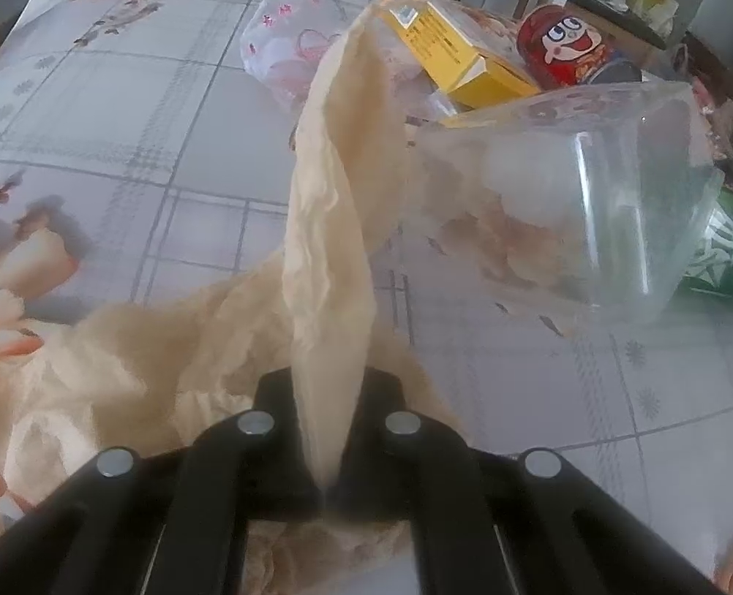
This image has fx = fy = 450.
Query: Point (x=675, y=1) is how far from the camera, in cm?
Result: 124.0 centimetres, roughly.
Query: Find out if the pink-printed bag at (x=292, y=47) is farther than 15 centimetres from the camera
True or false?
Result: true
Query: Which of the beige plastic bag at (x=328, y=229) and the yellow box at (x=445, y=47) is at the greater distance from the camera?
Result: That would be the yellow box.
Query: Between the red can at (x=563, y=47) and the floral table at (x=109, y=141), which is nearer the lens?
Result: Should be the floral table.
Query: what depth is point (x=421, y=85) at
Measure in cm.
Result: Somewhere near 26.2 centimetres.
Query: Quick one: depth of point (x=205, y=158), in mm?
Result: It's about 182 millimetres away.
